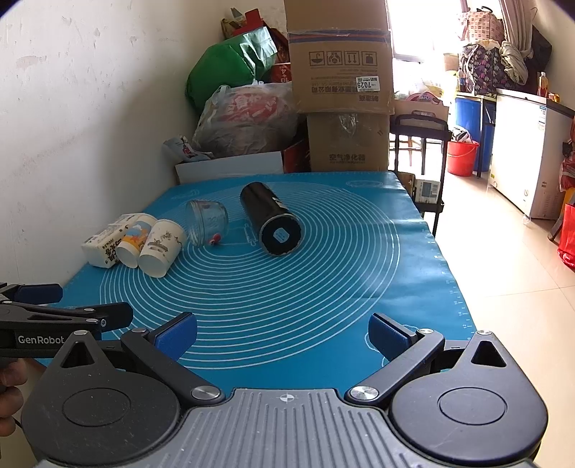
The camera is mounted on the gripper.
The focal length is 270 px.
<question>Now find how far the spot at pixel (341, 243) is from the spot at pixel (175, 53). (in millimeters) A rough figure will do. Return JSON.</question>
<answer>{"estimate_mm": 918}</answer>
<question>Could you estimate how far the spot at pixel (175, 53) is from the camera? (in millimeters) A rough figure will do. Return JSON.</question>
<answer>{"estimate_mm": 719}</answer>
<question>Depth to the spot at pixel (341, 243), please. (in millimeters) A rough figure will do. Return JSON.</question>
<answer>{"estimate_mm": 416}</answer>
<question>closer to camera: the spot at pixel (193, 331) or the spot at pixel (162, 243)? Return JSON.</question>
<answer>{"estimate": "spot at pixel (193, 331)"}</answer>
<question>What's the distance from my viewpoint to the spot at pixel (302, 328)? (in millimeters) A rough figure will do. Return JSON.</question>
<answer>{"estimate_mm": 286}</answer>
